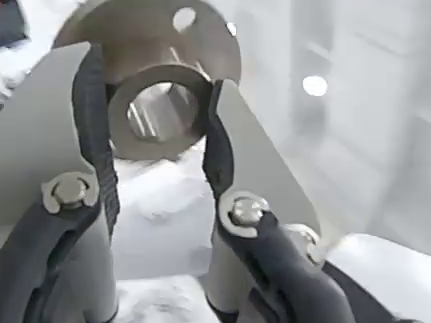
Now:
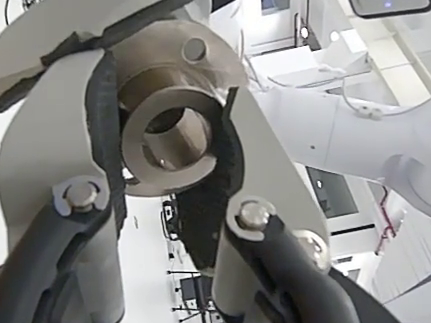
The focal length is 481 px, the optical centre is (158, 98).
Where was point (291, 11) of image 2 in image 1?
hidden
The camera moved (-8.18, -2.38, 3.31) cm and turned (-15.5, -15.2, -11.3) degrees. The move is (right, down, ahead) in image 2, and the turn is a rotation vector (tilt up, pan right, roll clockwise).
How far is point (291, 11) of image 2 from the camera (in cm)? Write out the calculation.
Same point in image 1: hidden, so can't triangulate
Depth by eye ≈ 684.6 cm
